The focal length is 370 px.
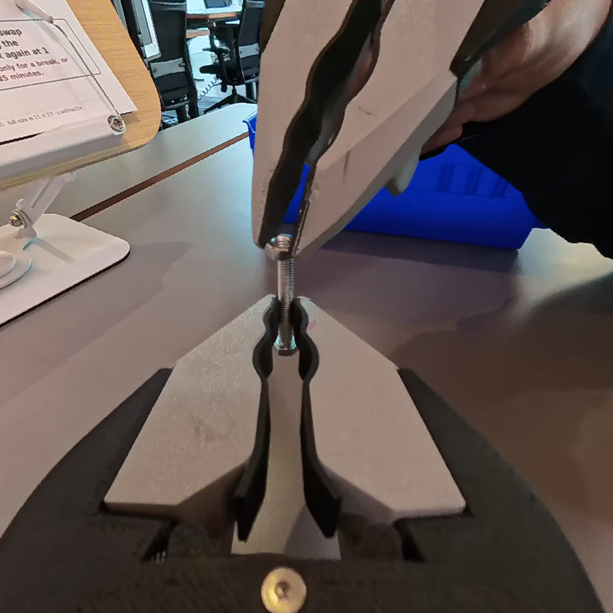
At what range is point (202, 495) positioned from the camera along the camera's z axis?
2.45 inches

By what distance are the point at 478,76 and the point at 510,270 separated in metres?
0.240

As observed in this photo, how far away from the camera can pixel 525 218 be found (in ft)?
1.169

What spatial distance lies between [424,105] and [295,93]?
40 mm

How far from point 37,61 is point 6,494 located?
0.278 metres

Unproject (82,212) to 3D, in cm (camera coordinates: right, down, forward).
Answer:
(-27.3, -11.0, 43.9)

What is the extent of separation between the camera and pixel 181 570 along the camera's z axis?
48mm

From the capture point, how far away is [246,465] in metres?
0.068

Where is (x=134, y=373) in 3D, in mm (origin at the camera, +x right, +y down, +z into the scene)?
(-118, 47, 240)

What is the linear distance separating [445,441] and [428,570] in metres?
0.029

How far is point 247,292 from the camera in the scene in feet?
1.039

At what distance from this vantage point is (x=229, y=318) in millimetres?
290

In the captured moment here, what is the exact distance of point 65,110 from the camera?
0.262 m

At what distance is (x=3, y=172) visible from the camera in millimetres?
220

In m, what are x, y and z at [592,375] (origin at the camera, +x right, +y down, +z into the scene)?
(0.185, 0.047, 0.251)

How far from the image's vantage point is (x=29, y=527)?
55 millimetres
